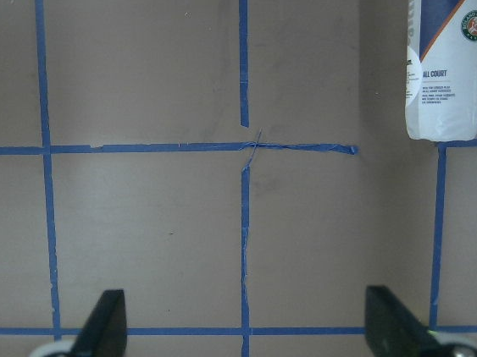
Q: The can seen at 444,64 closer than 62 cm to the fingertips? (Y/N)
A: Y.
